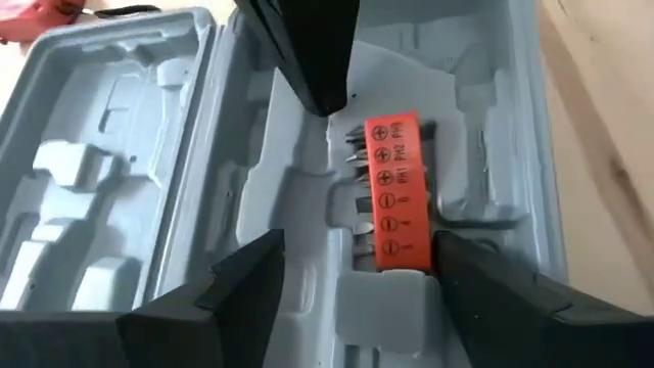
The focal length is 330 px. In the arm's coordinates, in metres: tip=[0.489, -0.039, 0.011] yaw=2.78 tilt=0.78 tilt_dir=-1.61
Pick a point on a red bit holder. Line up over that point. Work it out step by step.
Red bit holder: at (396, 189)
Spot straight below the gripper: (362, 247)
Error right in the image ≈ 0.014 m
Error up in the image ≈ 0.015 m
Image right, in the arm's axes = (cos(yaw), sin(yaw)) = (cos(2.78), sin(2.78)) = (-0.935, 0.354)
Image up, in the arm's axes = (-sin(yaw), cos(yaw)) = (-0.354, -0.935)
Move = error right · image right + error up · image up = 0.014 · (-0.935, 0.354) + 0.015 · (-0.354, -0.935) = (-0.018, -0.009) m
Goal = tip + move = (0.489, -0.039) + (-0.018, -0.009) = (0.471, -0.048) m
Length of the move = √((-0.018)² + (-0.009)²) = 0.02012 m
Already lined up (within 0.02 m)? 0.02012 ≥ 0.02, so no
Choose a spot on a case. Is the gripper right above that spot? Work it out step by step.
Case: at (122, 184)
Spot straight below the gripper: (362, 247)
Error right in the image ≈ -0.121 m
Error up in the image ≈ 0.039 m
Image right, in the arm's axes = (cos(yaw), sin(yaw)) = (cos(2.78), sin(2.78)) = (-0.935, 0.354)
Image up, in the arm's axes = (-sin(yaw), cos(yaw)) = (-0.354, -0.935)
Move = error right · image right + error up · image up = -0.121 · (-0.935, 0.354) + 0.039 · (-0.354, -0.935) = (0.099, -0.079) m
Goal = tip + move = (0.489, -0.039) + (0.099, -0.079) = (0.588, -0.118) m
Length of the move = √(0.099² + (-0.079)²) = 0.127 m
Lined up (within 0.02 m)? 0.127 ≥ 0.02, so no
